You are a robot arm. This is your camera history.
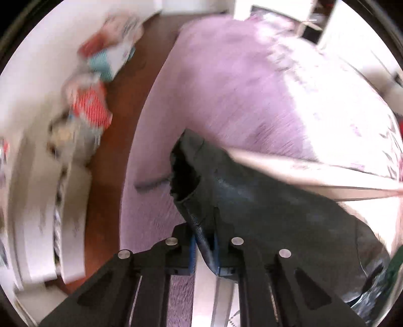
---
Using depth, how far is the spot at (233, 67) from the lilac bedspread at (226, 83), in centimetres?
5.9
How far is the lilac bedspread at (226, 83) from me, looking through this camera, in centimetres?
23.5
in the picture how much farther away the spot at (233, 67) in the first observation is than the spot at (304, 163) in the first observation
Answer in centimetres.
5.6
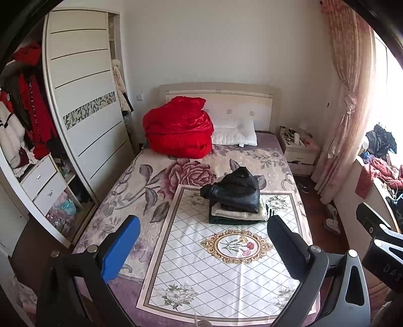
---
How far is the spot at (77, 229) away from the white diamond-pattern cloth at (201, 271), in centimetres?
144.0
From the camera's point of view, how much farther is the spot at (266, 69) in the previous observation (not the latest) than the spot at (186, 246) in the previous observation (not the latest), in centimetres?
18.4
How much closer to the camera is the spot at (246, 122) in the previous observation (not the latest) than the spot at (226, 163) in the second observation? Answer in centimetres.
109.5
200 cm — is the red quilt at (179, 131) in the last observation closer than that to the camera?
Yes
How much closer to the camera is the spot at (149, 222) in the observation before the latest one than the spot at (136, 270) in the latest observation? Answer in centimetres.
46.1
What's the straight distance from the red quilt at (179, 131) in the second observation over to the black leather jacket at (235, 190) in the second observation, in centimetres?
73.0
